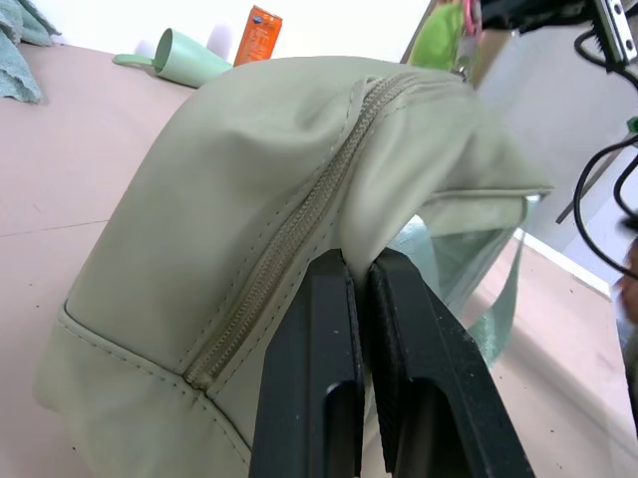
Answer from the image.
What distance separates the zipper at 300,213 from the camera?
10.2 cm

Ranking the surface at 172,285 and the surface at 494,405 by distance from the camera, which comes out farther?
the surface at 172,285

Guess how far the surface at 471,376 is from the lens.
6.0 cm

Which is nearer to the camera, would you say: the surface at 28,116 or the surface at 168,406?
the surface at 168,406

